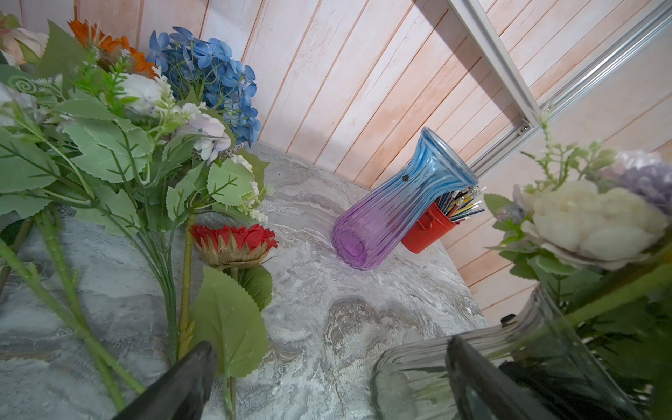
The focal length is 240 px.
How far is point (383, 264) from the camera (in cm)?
47.1
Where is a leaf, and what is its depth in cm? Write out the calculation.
Position in the image: (229, 327)
Endpoints: (198, 294), (260, 363)
Apparent size = sqrt((260 - 198)^2 + (363 - 294)^2) = 93 px
Real size ≈ 7.9 cm
Depth = focal length * real size / apparent size = 240 * 7.9 / 93 = 20.4 cm
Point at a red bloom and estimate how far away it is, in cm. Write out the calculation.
Position in the image: (233, 238)
Endpoints: (233, 226), (233, 266)
Apparent size = 266 - 226 = 40 px
Real size ≈ 3.8 cm
Depth = focal length * real size / apparent size = 240 * 3.8 / 40 = 22.8 cm
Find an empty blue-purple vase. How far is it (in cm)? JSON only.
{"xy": [385, 218], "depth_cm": 34.6}
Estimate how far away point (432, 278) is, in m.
0.55
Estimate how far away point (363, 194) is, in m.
0.61
